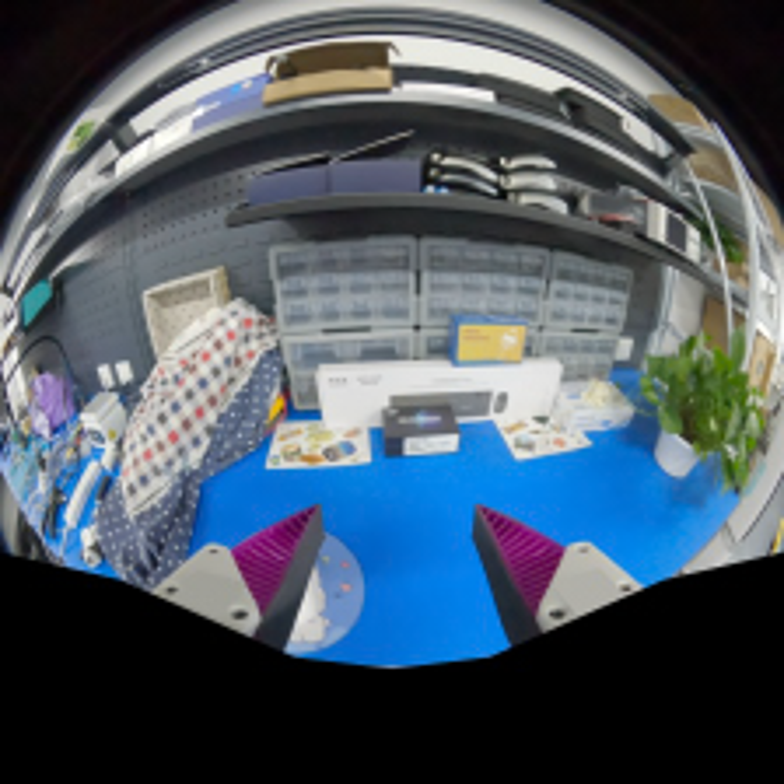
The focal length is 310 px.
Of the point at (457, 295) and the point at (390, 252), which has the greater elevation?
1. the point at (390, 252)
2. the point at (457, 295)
1.
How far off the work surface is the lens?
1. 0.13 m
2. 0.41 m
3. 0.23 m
2.
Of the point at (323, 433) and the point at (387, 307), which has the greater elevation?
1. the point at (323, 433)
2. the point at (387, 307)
2.
